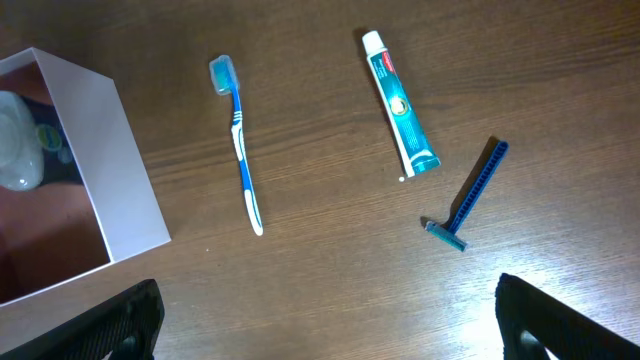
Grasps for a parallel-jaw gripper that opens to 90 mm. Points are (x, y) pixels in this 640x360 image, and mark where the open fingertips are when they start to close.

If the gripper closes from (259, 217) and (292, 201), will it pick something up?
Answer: No

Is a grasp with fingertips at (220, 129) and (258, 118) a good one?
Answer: Yes

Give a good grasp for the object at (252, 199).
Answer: [[228, 150], [255, 142]]

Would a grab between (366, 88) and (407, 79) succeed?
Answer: Yes

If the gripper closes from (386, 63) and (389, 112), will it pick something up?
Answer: No

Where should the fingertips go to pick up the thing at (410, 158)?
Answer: [[374, 113], [417, 97]]

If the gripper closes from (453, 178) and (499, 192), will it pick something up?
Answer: Yes

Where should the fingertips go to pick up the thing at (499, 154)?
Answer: [[455, 187], [488, 198]]

